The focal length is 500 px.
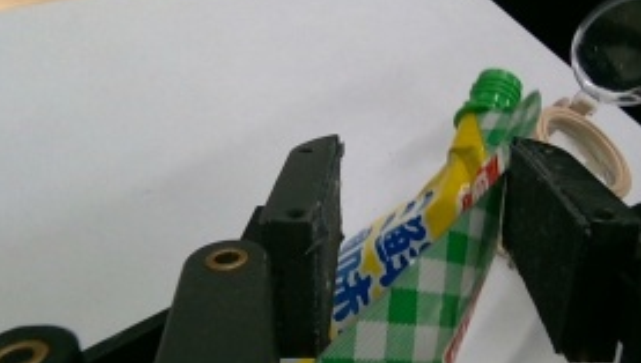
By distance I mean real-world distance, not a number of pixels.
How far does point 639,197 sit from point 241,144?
1.319 feet

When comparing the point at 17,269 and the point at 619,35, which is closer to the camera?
the point at 17,269

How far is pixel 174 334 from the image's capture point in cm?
5.9

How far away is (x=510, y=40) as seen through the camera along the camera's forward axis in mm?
576

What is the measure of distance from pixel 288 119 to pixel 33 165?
16.1cm

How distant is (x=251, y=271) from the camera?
0.229ft

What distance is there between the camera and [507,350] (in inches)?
12.64

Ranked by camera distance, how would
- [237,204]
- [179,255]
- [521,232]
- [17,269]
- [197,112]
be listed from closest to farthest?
[521,232]
[17,269]
[179,255]
[237,204]
[197,112]

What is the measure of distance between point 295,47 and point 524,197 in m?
0.360

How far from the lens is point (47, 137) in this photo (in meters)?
0.301

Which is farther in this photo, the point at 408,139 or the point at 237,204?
the point at 408,139

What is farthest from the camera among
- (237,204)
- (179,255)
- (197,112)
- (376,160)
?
(376,160)

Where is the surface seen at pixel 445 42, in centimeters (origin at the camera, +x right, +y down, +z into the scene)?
(13.3, -14.8, 52.1)

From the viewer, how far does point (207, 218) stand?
30.5 centimetres

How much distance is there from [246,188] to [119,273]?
91mm

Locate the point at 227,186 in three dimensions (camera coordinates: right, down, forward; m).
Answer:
(-0.057, 0.003, 0.323)

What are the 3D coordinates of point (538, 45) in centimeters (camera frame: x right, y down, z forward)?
(27.2, -17.1, 59.7)

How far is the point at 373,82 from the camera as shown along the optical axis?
43.8 centimetres

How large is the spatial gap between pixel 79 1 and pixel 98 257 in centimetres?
20.6

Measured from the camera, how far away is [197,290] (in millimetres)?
67

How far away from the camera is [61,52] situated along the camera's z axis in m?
0.342

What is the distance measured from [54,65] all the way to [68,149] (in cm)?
6.8

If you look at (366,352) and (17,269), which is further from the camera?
(17,269)
